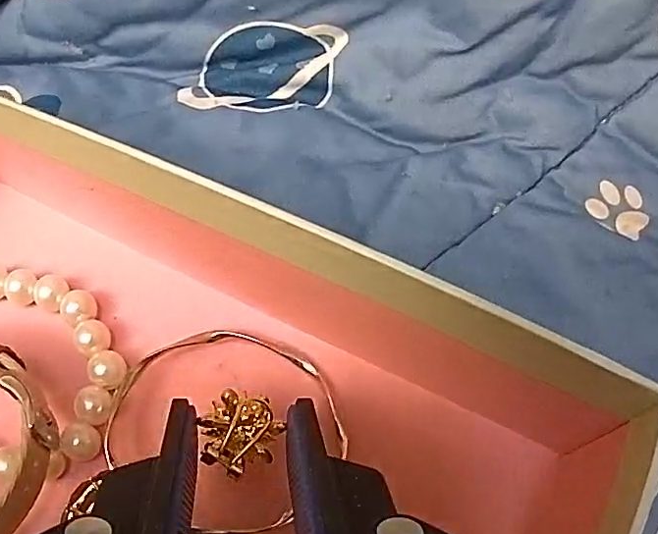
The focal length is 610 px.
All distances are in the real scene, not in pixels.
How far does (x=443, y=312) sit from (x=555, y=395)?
3.1 cm

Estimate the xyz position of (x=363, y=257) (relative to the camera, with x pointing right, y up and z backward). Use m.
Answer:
(0.006, 0.002, -0.107)

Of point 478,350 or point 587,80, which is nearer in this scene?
point 478,350

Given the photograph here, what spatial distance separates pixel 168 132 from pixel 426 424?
114mm

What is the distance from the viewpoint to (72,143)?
0.397ft

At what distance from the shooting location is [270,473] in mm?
133

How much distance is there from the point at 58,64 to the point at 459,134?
0.138m

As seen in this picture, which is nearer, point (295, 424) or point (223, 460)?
point (295, 424)

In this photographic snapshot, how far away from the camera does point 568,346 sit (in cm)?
10.0

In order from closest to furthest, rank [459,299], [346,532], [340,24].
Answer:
1. [346,532]
2. [459,299]
3. [340,24]

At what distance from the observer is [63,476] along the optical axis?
0.417ft

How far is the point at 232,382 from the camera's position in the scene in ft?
0.464

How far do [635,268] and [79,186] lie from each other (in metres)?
0.155

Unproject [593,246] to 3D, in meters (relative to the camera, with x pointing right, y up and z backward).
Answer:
(0.078, 0.006, -0.165)

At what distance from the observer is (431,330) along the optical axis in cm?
11.7

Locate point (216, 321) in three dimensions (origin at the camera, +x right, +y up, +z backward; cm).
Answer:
(-2.8, -1.4, -14.8)

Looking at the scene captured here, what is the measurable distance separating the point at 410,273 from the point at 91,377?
0.265ft

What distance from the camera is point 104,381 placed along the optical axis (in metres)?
0.135

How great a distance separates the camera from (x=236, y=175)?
0.171 m

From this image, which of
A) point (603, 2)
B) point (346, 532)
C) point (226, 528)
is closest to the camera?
point (346, 532)

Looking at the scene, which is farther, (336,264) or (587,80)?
(587,80)

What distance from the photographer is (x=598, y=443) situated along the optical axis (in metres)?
0.119

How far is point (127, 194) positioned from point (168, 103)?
65mm
